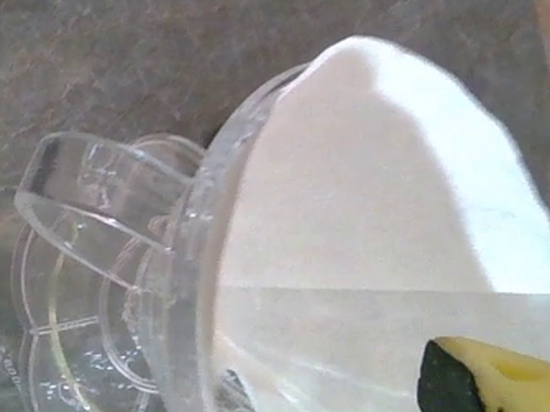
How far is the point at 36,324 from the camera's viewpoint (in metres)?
0.273

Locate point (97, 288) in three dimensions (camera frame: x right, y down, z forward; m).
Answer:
(-0.081, 0.038, 0.294)

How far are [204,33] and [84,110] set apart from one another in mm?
93

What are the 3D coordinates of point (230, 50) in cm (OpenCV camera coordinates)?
(-2.5, -9.0, 36.6)

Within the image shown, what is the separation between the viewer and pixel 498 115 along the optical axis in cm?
57.8

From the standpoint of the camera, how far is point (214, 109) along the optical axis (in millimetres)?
354

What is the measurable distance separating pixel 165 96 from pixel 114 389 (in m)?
0.146

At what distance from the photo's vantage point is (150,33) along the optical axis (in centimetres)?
32.8

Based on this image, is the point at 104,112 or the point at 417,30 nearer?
the point at 104,112

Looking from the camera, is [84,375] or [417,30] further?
[417,30]

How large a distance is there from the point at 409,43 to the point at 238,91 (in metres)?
0.186

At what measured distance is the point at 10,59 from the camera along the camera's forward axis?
0.892ft

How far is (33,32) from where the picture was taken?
0.281 metres

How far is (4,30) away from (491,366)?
25.5 cm

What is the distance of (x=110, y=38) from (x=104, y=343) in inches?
5.80

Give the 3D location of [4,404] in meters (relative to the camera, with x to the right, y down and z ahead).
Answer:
(-0.111, 0.082, 0.261)

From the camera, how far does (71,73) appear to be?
29.3 centimetres

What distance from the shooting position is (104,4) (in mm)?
309

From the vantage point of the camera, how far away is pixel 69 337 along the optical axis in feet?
0.931
